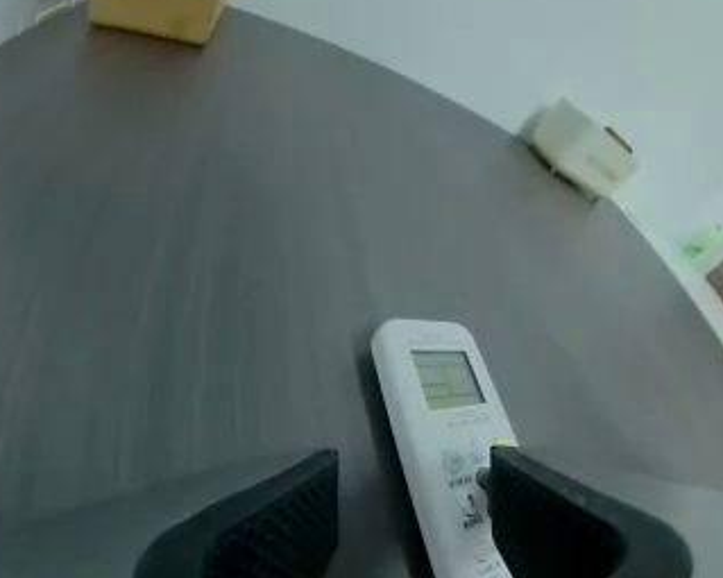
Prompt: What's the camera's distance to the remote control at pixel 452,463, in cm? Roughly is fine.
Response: roughly 10cm

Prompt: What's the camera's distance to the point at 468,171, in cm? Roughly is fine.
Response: roughly 36cm

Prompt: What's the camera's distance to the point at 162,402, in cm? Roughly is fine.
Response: roughly 10cm

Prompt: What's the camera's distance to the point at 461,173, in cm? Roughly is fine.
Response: roughly 34cm

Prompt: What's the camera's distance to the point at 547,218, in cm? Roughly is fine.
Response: roughly 39cm

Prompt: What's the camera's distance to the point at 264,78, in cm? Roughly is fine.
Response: roughly 28cm

